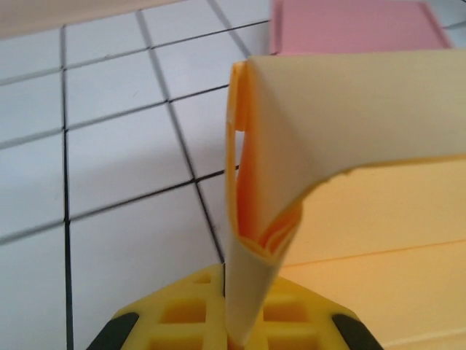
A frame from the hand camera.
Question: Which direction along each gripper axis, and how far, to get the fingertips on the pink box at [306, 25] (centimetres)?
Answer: Right by 6.9 centimetres; up by 8.0 centimetres; forward by 23.9 centimetres

